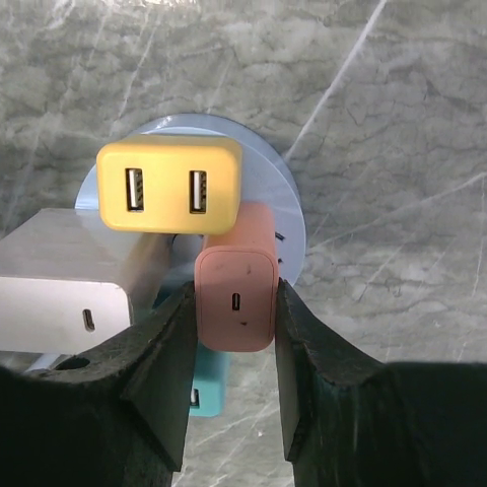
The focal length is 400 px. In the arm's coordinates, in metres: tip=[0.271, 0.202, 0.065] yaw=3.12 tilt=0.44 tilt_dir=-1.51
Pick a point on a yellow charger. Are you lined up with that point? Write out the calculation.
Yellow charger: at (162, 183)
Going straight down, the gripper lands at: (235, 290)
Offset right in the image ~ -0.018 m
Offset up in the image ~ 0.048 m
Image right, in the arm's axes = (cos(yaw), sin(yaw)) = (cos(3.12), sin(3.12)) = (-1.000, 0.022)
Image up, in the arm's axes = (-sin(yaw), cos(yaw)) = (-0.022, -1.000)
Move = offset right * image right + offset up * image up = -0.018 * (-1.000, 0.022) + 0.048 * (-0.022, -1.000) = (0.017, -0.048) m
Goal = tip + move = (0.271, 0.202) + (0.017, -0.048) = (0.288, 0.154) m
Distance to move = sqrt(0.017**2 + (-0.048)**2) = 0.051 m
Lined up (within 0.02 m)? 0.051 >= 0.02, so no
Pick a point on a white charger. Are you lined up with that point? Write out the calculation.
White charger: at (67, 281)
Going straight down, the gripper lands at: (235, 290)
Offset right in the image ~ -0.047 m
Offset up in the image ~ 0.020 m
Image right, in the arm's axes = (cos(yaw), sin(yaw)) = (cos(3.12), sin(3.12)) = (-1.000, 0.022)
Image up, in the arm's axes = (-sin(yaw), cos(yaw)) = (-0.022, -1.000)
Move = offset right * image right + offset up * image up = -0.047 * (-1.000, 0.022) + 0.020 * (-0.022, -1.000) = (0.047, -0.021) m
Goal = tip + move = (0.271, 0.202) + (0.047, -0.021) = (0.318, 0.181) m
Distance to move = sqrt(0.047**2 + (-0.021)**2) = 0.051 m
Lined up (within 0.02 m)? 0.051 >= 0.02, so no
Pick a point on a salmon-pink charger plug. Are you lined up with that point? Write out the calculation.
Salmon-pink charger plug: at (236, 264)
Going straight down, the gripper lands at: (235, 290)
Offset right in the image ~ 0.002 m
Offset up in the image ~ 0.020 m
Image right, in the arm's axes = (cos(yaw), sin(yaw)) = (cos(3.12), sin(3.12)) = (-1.000, 0.022)
Image up, in the arm's axes = (-sin(yaw), cos(yaw)) = (-0.022, -1.000)
Move = offset right * image right + offset up * image up = 0.002 * (-1.000, 0.022) + 0.020 * (-0.022, -1.000) = (-0.002, -0.020) m
Goal = tip + move = (0.271, 0.202) + (-0.002, -0.020) = (0.269, 0.182) m
Distance to move = sqrt((-0.002)**2 + (-0.020)**2) = 0.02010 m
Lined up (within 0.02 m)? 0.02010 >= 0.02, so no
